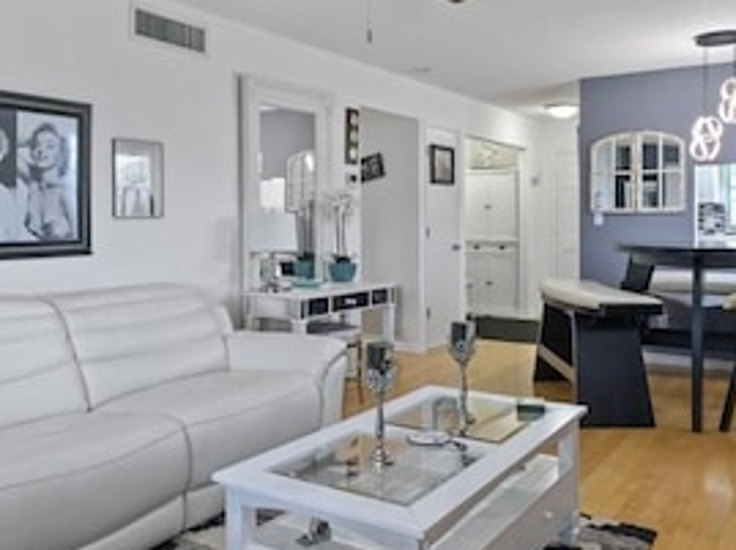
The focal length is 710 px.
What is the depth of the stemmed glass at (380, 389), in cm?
224.8
